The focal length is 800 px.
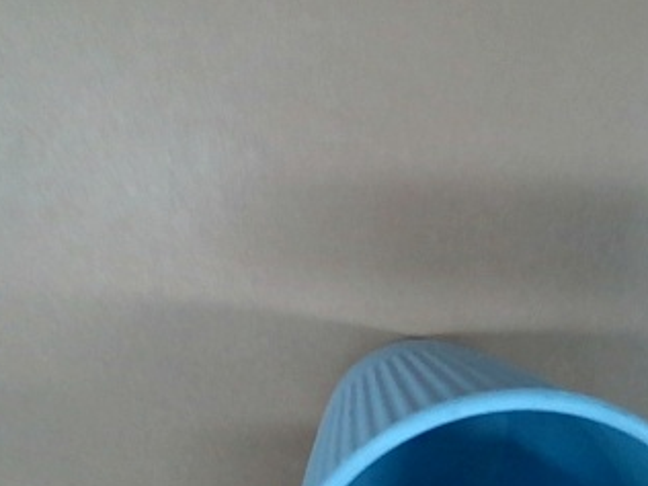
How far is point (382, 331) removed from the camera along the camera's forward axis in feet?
0.786

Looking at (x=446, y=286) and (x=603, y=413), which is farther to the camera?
(x=446, y=286)

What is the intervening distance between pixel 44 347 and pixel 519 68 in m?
0.165

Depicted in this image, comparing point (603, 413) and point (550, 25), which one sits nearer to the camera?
point (603, 413)

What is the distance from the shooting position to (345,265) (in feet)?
0.784

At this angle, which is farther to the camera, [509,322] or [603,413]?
[509,322]

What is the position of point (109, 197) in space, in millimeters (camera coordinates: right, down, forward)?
(-64, -13, 239)

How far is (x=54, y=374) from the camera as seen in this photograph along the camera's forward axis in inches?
9.52

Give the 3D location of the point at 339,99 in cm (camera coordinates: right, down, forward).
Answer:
(0.5, -4.2, 23.6)

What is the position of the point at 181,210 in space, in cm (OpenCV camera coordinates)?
(-4.2, -1.0, 23.9)

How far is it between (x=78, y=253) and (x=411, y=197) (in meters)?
0.101

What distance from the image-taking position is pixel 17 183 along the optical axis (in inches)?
9.41

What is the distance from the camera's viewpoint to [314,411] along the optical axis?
0.791 ft

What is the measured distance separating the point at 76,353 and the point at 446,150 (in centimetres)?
12.7

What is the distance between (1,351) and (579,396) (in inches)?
7.19

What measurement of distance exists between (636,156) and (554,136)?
2.5 centimetres

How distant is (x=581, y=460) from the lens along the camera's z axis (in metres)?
0.201

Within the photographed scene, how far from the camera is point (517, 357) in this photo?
0.786ft

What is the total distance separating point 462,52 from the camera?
0.235 metres

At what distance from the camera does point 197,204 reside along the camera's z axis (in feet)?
0.783

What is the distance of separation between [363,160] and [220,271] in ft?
0.177
